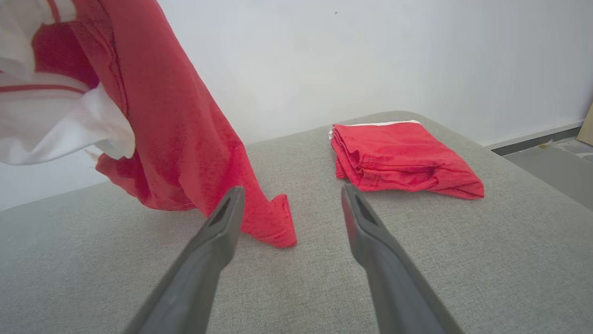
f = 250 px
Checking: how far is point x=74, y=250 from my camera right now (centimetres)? 30 cm.
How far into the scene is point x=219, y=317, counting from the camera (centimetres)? 20 cm.
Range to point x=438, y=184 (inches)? 10 in.
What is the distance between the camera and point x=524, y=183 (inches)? 11 in.
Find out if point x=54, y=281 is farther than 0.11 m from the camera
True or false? True.
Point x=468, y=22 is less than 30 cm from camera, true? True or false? False.
